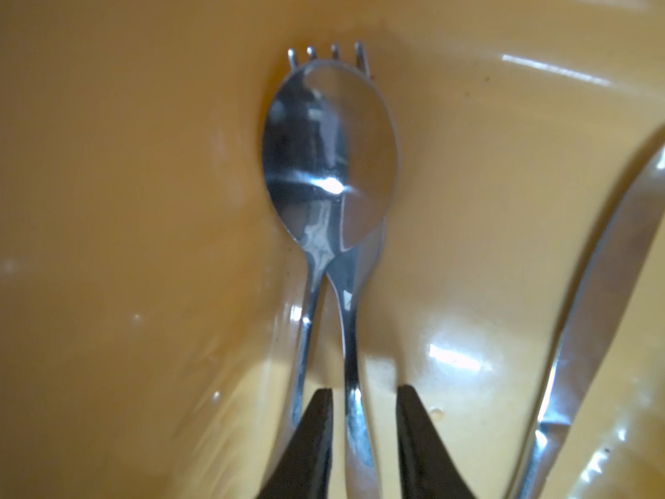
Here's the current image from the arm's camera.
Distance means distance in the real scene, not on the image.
<question>Give an estimate of the distance between pixel (373,289) and pixel (434,199).</question>
<answer>0.032 m</answer>
<question>What's the range from the camera to pixel (362,253)?</question>
<answer>0.083 m</answer>
<question>Estimate the distance from the camera to pixel (449,402).</question>
<answer>0.100 m</answer>
<question>How far does pixel (646,75) lie from the point of view of this shot?</question>
<answer>0.061 m</answer>
<question>Pixel (362,253) is how far from pixel (461,87)?</question>
<answer>0.049 m</answer>
<question>If I'm looking through this camera, how far away is pixel (461,87)?</question>
<answer>0.068 m</answer>
<question>For this image, determine the depth of pixel (373,289).</question>
<answer>0.090 m</answer>
<question>Range to pixel (434,199)?</question>
<answer>0.078 m</answer>
